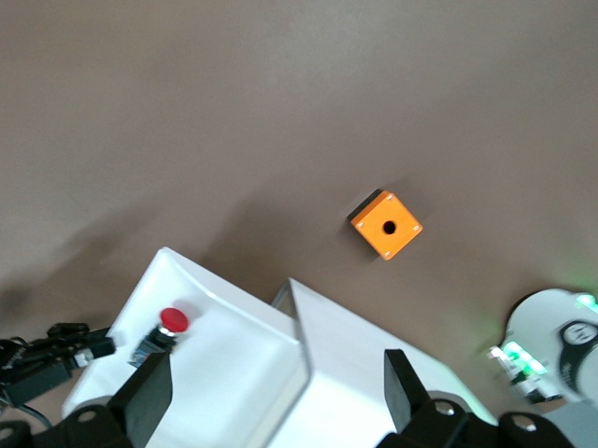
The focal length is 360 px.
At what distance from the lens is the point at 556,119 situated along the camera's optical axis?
586 millimetres

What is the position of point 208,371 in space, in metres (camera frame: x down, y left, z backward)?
(0.188, 0.119, -0.465)

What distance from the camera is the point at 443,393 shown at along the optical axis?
496 mm

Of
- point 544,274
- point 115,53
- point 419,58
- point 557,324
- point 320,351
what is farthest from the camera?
point 544,274

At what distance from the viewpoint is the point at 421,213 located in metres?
0.60

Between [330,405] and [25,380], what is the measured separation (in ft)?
1.03

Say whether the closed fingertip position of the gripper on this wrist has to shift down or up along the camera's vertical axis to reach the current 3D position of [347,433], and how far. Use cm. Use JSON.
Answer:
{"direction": "down", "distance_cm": 14.7}

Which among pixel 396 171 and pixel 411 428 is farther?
pixel 396 171

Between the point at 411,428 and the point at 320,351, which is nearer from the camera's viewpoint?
the point at 411,428

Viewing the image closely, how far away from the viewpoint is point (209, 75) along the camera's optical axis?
0.53 meters

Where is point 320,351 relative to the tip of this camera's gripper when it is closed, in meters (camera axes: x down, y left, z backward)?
(0.077, -0.031, -0.227)

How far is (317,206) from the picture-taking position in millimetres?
585

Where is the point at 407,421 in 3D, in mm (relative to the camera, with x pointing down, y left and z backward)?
(62, -34, -113)

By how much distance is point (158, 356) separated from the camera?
0.14m

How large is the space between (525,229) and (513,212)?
4.1cm

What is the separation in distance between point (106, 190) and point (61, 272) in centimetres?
15.6

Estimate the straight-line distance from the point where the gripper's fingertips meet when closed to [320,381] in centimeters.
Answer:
19.8

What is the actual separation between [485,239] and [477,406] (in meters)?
0.27

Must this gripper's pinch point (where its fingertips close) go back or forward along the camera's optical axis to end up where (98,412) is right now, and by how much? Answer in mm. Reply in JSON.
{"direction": "back", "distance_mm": 59}

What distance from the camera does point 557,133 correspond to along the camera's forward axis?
1.942ft

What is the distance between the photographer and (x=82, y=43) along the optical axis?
50.0 centimetres

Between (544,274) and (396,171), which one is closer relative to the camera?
(396,171)

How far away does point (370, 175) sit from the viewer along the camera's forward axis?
1.906 ft

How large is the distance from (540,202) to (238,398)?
0.58 meters

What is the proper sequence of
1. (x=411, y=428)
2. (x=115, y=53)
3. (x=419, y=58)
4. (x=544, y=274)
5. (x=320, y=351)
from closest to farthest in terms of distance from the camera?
(x=411, y=428) → (x=320, y=351) → (x=115, y=53) → (x=419, y=58) → (x=544, y=274)

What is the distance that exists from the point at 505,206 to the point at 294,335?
43.4 cm

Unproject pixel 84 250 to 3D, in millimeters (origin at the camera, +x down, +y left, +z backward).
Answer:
(40, 343, -568)
